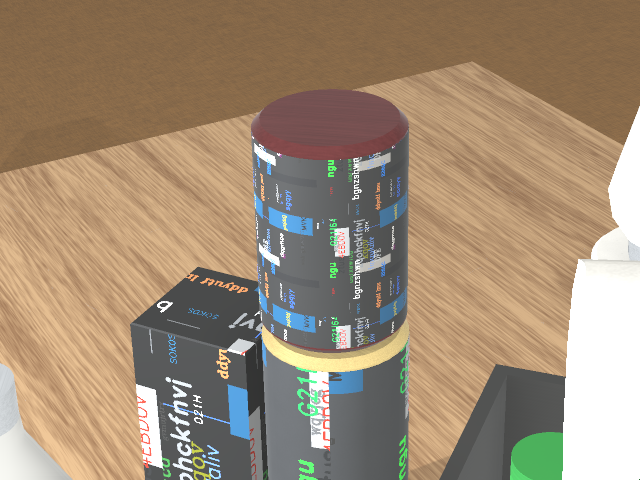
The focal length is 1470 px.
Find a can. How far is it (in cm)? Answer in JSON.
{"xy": [331, 218], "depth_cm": 67.2}
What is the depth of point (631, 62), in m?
3.78
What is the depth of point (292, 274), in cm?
69.2
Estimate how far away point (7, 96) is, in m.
3.67
